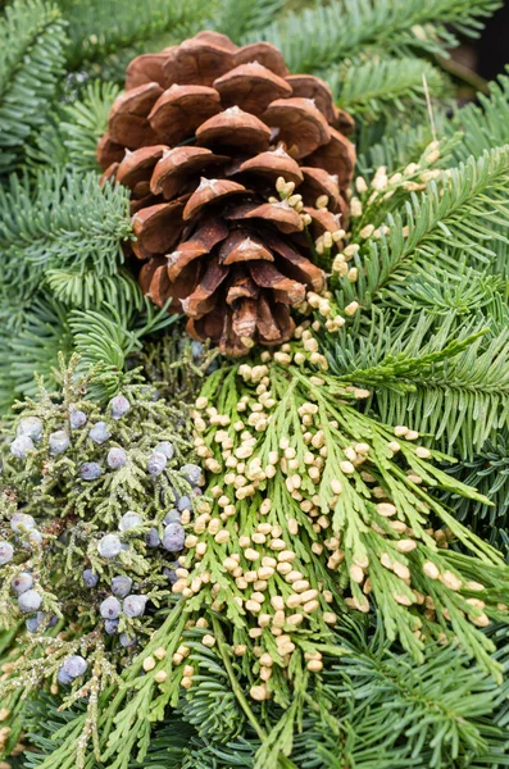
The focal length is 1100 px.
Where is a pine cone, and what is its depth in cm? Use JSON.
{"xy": [228, 181], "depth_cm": 31.6}
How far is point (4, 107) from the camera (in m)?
0.369
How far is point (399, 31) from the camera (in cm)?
40.7
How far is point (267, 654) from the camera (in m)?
0.285
